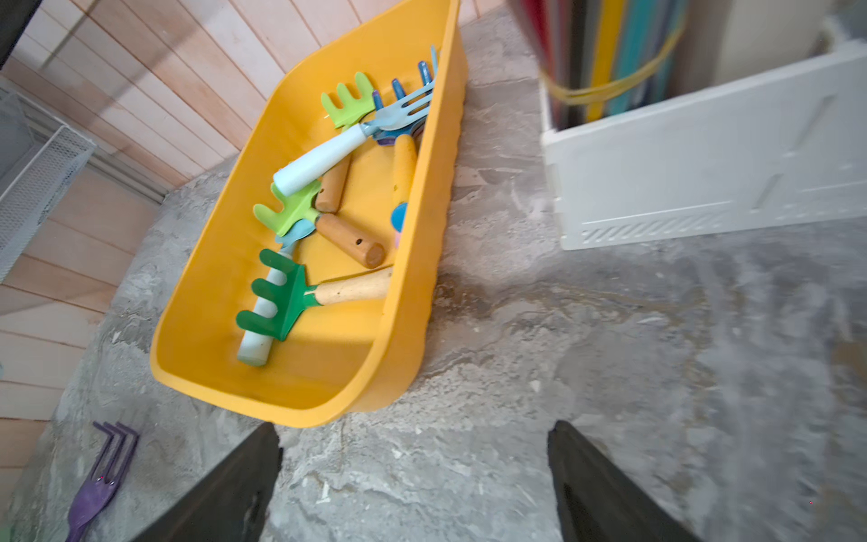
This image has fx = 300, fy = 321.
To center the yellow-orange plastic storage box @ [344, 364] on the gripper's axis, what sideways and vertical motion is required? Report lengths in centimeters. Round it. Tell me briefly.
It's 6 centimeters left and 8 centimeters down.

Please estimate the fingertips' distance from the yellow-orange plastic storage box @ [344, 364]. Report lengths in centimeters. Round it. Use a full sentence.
The yellow-orange plastic storage box @ [344, 364] sits 16 centimeters from the gripper's fingertips.

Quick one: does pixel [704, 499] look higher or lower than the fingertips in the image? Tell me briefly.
In the image, pixel [704, 499] appears lower than the fingertips.

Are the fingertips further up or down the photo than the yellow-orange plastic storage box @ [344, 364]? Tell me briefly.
The fingertips are further down in the photo.

